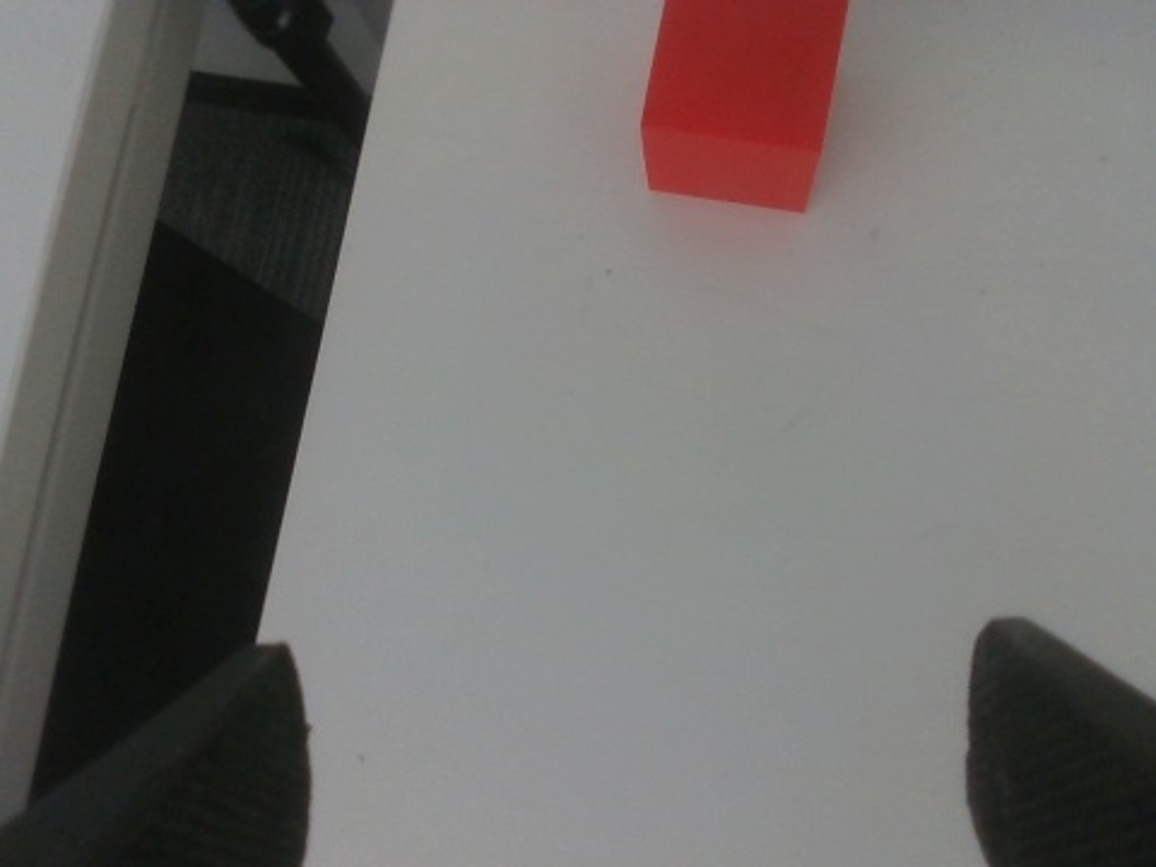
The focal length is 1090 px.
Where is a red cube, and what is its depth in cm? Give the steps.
Pixel: (742, 75)
Opposite edges: (650, 81), (829, 107)
Size in the image = √((829 - 650)² + (107 - 81)²) = 181 px
Physical size ≈ 4.8 cm
Depth = focal length × physical size / size in the image = 1090 × 4.8 / 181 = 28.9 cm
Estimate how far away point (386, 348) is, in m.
0.353
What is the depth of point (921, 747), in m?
0.316
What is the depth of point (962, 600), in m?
0.321
